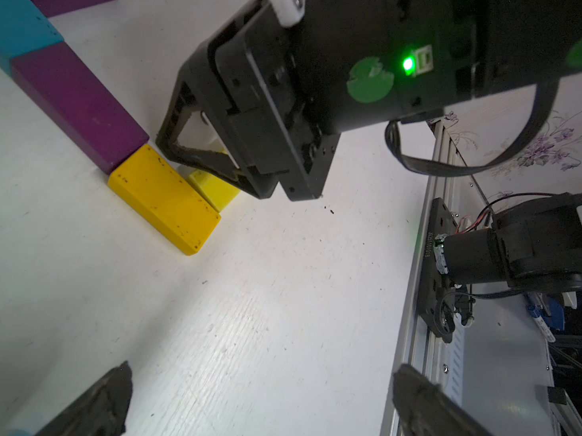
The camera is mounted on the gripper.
the lemon-yellow block at (214, 187) L/R of the gripper: left
the lemon-yellow block at (214, 187) depth estimate: 6.8 inches
Camera frame vertical offset sign from the gripper's centerline for the lemon-yellow block at (214, 187): up
